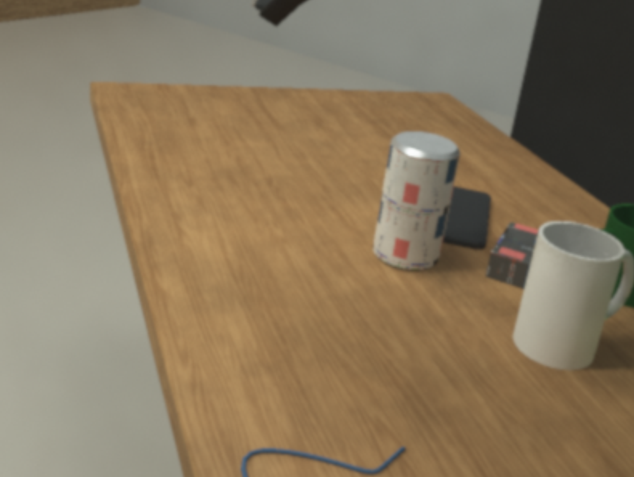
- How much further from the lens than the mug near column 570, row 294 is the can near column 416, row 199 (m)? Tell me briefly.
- by 0.111 m
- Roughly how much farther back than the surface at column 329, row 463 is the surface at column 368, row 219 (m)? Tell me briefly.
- The gap is 0.342 m.
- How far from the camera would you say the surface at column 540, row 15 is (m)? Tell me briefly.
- Roughly 1.379 m.
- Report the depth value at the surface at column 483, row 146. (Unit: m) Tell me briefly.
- Depth: 1.164 m.
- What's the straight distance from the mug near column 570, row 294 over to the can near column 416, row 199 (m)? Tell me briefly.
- About 0.175 m apart.
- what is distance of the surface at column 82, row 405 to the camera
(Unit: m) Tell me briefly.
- Roughly 1.676 m.
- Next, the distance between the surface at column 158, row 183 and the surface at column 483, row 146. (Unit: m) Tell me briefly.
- Just about 0.480 m.
